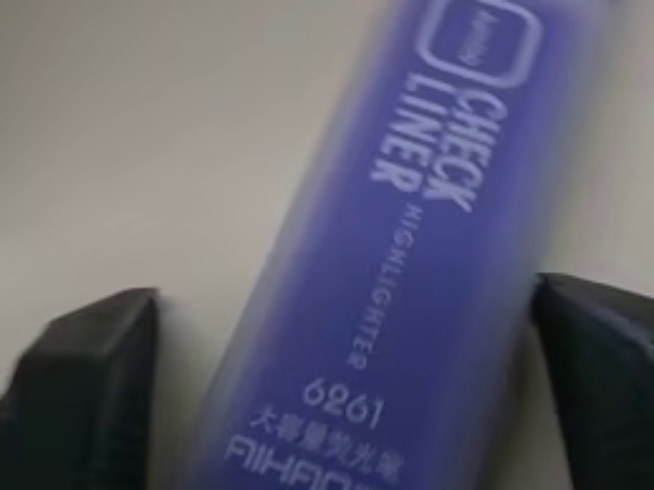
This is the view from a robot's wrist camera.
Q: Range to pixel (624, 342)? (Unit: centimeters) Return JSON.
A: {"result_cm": 8.4}
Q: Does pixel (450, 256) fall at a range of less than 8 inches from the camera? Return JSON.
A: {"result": true}
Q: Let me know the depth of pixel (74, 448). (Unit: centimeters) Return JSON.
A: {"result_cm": 7.6}
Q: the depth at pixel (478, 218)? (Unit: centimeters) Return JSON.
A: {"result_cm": 9.8}
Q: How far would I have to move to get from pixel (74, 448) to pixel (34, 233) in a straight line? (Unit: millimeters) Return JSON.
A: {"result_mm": 42}
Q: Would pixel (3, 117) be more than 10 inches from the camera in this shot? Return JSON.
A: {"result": false}
